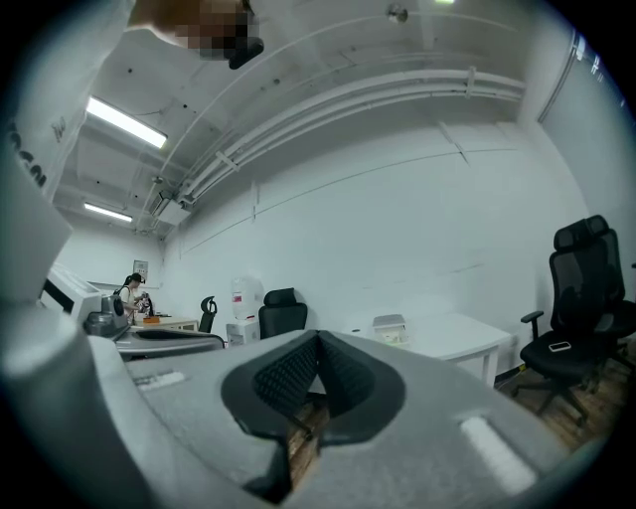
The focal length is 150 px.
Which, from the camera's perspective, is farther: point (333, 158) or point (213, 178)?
point (213, 178)

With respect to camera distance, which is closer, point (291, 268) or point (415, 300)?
point (415, 300)

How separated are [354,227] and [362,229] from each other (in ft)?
0.25

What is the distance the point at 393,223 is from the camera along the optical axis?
1.19 metres

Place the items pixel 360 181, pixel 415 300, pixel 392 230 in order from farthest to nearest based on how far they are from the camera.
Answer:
pixel 360 181
pixel 392 230
pixel 415 300

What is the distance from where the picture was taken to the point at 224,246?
6.689 ft

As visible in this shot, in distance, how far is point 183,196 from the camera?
2.01 metres

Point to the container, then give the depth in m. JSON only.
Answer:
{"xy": [389, 329], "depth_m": 0.780}

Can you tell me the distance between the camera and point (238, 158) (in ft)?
5.20

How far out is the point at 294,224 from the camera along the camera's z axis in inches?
62.33

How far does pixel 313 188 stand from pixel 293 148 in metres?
0.88

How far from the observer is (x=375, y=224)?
124.9 centimetres

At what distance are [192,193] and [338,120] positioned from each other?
8.493 ft

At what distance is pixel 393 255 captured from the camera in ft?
3.75

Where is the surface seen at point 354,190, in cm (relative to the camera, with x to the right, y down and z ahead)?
(34.4, -63.0, 138.2)

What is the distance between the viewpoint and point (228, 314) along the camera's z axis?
5.827 ft

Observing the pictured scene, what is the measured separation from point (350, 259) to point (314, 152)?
144.4cm

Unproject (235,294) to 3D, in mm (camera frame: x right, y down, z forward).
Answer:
(-880, 420, 1424)
